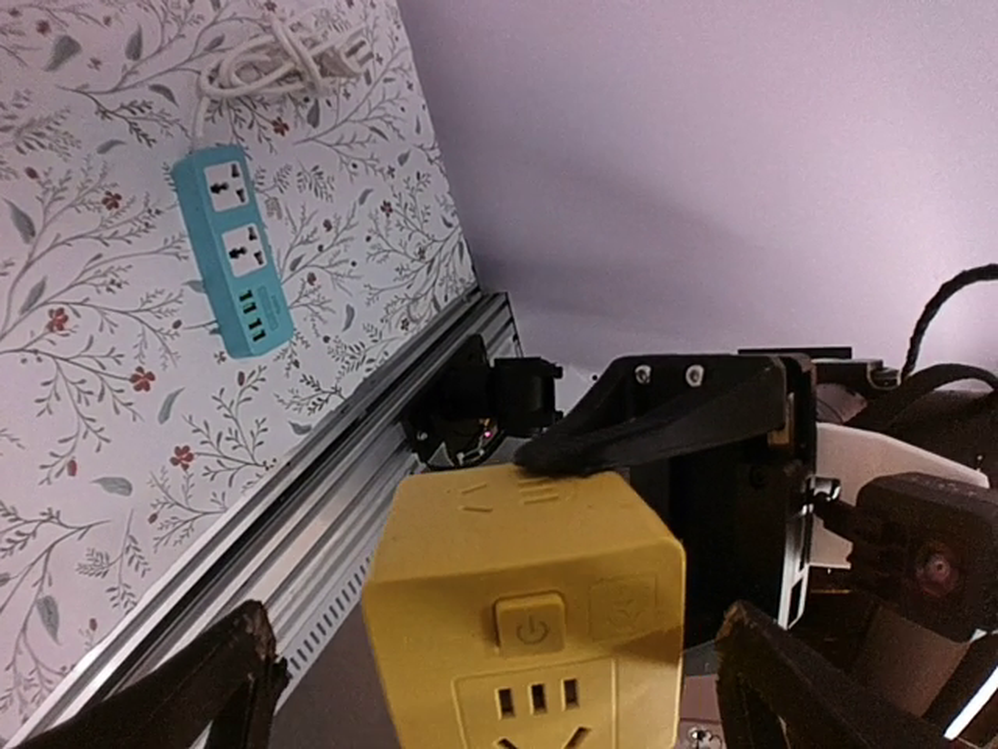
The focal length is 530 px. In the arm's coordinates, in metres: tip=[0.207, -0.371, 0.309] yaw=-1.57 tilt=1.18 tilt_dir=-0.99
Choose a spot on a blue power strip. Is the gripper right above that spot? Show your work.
Blue power strip: at (212, 180)
Where the gripper would land: (496, 641)
Offset right in the picture ≈ 0.101 m (measured in the arm's xy plane; from this camera angle, the point appears left of the landing spot)
Offset up in the picture ≈ 0.205 m
Picture right, in the arm's axes = (cos(yaw), sin(yaw)) = (cos(-1.57), sin(-1.57)) = (0.001, -1.000)
Picture up, in the arm's axes = (-sin(yaw), cos(yaw)) = (1.000, 0.001)
Move = offset right × picture right + offset up × picture up = 0.101 × (0.001, -1.000) + 0.205 × (1.000, 0.001) = (0.205, -0.101) m
Target = tip + move = (0.207, -0.371) + (0.205, -0.101) = (0.412, -0.472) m
Length of the move = √(0.205² + (-0.101)²) = 0.229 m
Lined up (within 0.02 m)? 0.229 ≥ 0.02, so no
